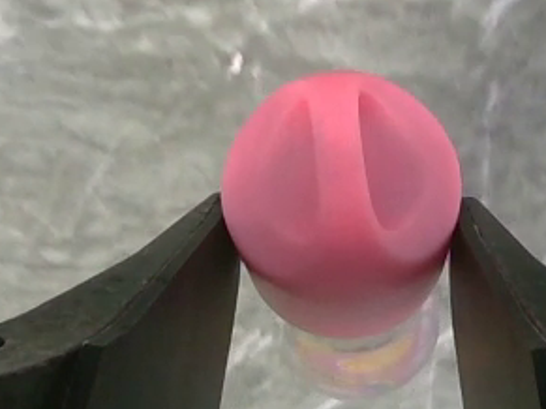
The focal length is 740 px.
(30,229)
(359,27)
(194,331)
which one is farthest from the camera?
(30,229)

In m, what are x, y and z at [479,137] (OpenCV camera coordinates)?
(0.075, -0.024, 0.262)

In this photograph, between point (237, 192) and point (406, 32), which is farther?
point (406, 32)

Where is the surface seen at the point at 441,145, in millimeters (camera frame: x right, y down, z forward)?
(30, -10, 128)

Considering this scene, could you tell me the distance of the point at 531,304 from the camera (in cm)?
8.8

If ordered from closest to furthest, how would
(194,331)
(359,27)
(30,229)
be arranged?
(194,331) < (359,27) < (30,229)

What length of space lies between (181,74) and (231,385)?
0.13 metres

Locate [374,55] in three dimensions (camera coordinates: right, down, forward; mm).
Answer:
(34, -51, 245)

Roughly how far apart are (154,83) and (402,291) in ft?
0.48

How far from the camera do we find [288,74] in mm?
247

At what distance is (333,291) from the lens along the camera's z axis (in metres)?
0.12

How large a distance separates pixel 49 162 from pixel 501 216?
0.17 meters

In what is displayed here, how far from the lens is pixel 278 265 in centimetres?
12.2

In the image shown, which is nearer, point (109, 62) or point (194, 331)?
point (194, 331)

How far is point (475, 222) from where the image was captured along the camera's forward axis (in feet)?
0.40

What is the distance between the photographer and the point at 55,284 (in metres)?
0.28

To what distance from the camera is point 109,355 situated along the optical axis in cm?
8.1

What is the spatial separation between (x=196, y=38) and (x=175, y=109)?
0.03m

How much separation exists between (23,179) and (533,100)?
18.0 cm

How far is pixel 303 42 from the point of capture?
0.24 metres

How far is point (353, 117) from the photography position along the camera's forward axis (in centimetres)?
12.1

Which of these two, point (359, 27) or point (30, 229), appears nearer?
point (359, 27)
